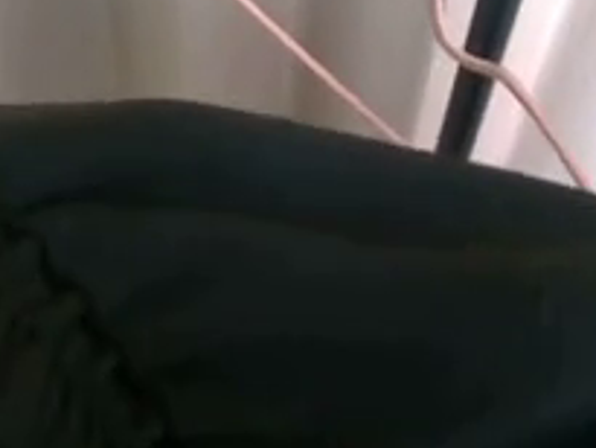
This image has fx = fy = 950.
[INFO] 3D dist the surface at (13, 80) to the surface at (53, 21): 75 mm.
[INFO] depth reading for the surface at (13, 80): 739 mm.
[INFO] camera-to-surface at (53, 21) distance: 691 mm.
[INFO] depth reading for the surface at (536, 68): 786 mm.
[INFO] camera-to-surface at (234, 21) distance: 694 mm.
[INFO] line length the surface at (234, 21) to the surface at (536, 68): 265 mm.
